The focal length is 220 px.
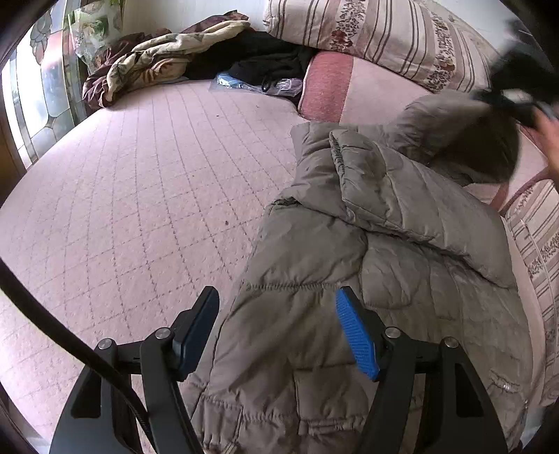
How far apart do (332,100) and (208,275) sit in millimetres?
491

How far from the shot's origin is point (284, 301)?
15.2cm

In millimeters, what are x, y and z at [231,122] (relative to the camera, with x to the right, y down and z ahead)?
(-90, -212, 362)

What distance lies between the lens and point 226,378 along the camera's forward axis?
0.369 ft

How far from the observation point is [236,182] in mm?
268

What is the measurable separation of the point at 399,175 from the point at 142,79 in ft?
2.16

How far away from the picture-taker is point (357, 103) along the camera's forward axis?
1.417 ft

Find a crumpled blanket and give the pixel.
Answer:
[147,66]

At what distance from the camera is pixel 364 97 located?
0.42 m

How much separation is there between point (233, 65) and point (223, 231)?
0.51 meters

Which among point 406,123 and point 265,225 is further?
point 406,123

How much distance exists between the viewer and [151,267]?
6.98 inches

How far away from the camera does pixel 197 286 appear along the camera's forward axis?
17.9 cm

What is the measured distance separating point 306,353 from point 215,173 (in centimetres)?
23.9

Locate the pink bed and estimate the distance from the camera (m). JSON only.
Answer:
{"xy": [140, 175], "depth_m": 0.243}

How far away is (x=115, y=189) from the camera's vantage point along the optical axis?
220 mm

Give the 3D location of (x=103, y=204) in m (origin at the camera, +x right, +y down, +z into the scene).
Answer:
(-0.221, -0.036, 0.202)

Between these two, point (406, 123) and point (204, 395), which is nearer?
point (204, 395)

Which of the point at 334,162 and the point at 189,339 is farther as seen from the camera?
the point at 334,162
